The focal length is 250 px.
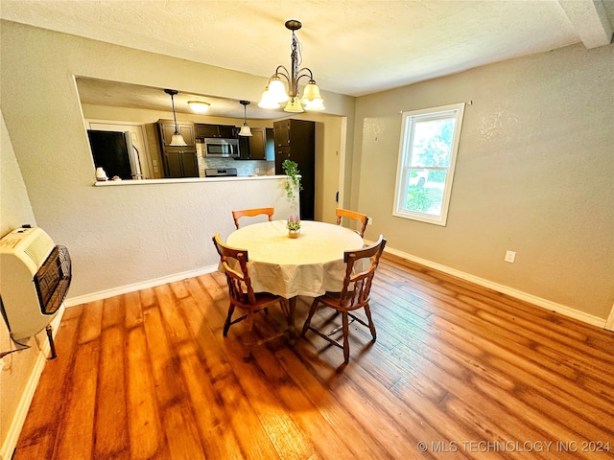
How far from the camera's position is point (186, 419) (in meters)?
1.40

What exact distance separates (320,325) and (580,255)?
2.43m

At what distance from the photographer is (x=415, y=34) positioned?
193 cm

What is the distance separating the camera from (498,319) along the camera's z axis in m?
2.28

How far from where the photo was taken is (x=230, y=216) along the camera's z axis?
10.6ft

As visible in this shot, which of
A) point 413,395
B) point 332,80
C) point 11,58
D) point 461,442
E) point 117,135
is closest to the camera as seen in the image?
point 461,442

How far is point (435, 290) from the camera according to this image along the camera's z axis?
2768 mm

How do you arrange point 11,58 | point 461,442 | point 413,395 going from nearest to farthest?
point 461,442
point 413,395
point 11,58

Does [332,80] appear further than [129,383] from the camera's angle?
Yes

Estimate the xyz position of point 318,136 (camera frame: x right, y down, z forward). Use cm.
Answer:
(22, -184, 485)

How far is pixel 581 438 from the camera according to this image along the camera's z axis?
1312 millimetres

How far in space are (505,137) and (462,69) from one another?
88cm

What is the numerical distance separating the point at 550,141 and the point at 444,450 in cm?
267

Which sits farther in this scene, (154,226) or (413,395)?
(154,226)

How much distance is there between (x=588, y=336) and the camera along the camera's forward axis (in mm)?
2062

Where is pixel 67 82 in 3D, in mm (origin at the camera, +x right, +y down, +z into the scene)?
(-1993, -1226, 2055)

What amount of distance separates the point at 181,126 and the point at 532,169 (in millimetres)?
5467

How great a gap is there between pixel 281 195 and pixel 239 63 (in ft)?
5.40

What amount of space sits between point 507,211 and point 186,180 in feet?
11.6

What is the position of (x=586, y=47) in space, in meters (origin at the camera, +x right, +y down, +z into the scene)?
(2.24, -1.47, 1.98)

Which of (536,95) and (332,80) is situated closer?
(536,95)

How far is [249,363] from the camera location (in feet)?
5.82

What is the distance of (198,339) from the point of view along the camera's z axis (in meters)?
2.00
